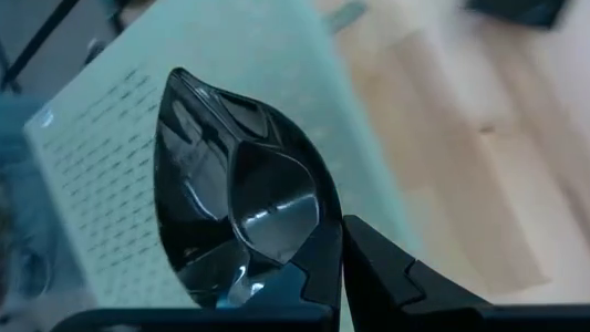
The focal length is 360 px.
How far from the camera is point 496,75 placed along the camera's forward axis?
254mm

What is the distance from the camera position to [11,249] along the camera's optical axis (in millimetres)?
701

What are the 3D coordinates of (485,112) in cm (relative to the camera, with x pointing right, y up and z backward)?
(14.2, 4.0, -26.1)

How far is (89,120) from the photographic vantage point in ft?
0.784

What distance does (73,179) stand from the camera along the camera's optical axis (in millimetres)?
255

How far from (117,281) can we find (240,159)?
6.79 inches

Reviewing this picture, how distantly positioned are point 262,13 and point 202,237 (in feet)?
0.341

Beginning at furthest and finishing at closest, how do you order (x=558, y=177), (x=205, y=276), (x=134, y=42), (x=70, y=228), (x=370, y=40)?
(x=370, y=40)
(x=70, y=228)
(x=558, y=177)
(x=134, y=42)
(x=205, y=276)

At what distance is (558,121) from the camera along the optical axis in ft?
0.787

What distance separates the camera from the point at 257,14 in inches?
6.70

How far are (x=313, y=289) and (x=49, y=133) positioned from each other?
10.45 inches

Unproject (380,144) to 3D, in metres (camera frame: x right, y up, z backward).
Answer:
(0.072, 0.018, -0.303)

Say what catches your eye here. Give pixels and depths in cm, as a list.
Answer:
- green mat (105, 142): 23.5 cm
- glossy black leaf-shaped plate (239, 198): 13.6 cm

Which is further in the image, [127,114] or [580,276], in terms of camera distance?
[580,276]

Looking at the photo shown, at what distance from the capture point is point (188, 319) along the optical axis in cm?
3.5

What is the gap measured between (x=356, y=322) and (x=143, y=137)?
0.177 meters

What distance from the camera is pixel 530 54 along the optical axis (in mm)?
242
